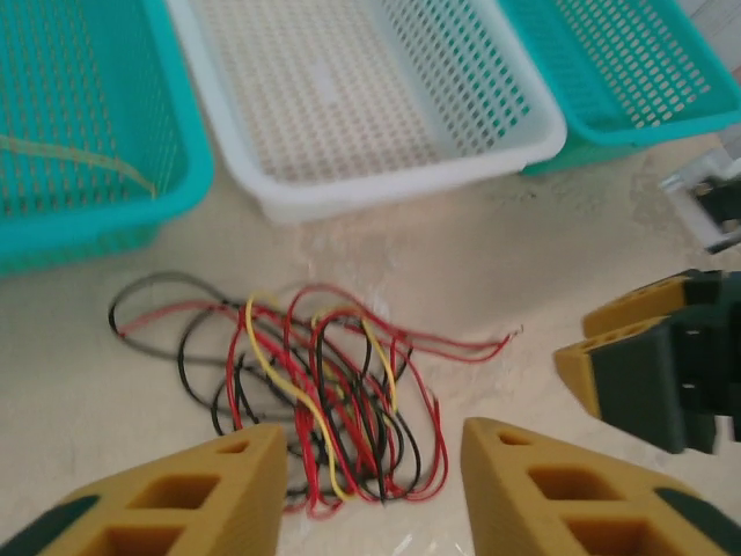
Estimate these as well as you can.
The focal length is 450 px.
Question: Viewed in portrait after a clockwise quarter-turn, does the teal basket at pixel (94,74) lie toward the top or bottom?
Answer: top

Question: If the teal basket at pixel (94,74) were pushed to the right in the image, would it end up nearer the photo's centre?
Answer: yes

